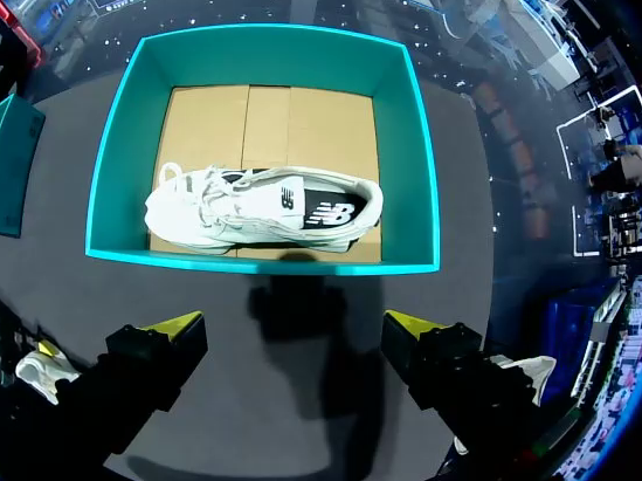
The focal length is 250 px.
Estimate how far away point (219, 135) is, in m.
0.353
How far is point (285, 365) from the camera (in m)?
0.331
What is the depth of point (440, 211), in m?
0.378
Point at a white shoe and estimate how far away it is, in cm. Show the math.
Position in the image: (260, 210)
Edges: (262, 245), (264, 169)
Span in pixels = sqrt((264 - 262)**2 + (245 - 169)**2) = 76 px
True span ~ 7.9 cm
Distance = focal length * true span / span in pixels = 250 * 7.9 / 76 = 26.0 cm
